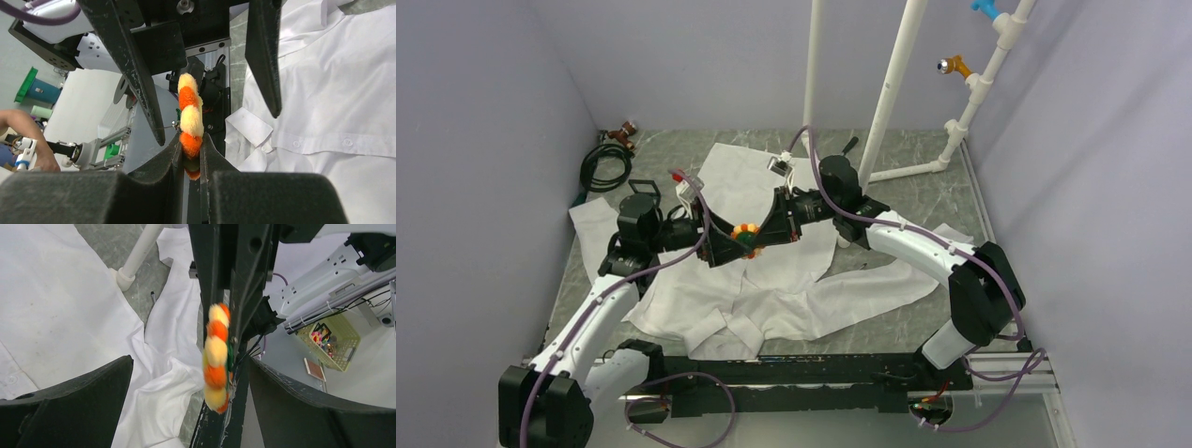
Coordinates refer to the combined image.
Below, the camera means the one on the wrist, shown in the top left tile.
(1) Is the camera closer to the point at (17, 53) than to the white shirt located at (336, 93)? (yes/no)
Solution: No
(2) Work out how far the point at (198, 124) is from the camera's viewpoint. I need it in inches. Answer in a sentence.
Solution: The camera sees the point at (198, 124) at a depth of 4.4 in.
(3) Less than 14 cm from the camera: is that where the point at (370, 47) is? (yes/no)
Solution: No
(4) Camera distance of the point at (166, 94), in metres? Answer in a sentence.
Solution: The distance from the camera to the point at (166, 94) is 0.725 m.
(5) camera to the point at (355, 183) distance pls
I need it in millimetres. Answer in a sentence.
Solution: The camera sees the point at (355, 183) at a depth of 266 mm.
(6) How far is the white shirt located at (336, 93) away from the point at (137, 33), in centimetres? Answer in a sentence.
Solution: The distance separating the white shirt located at (336, 93) and the point at (137, 33) is roughly 31.4 cm.
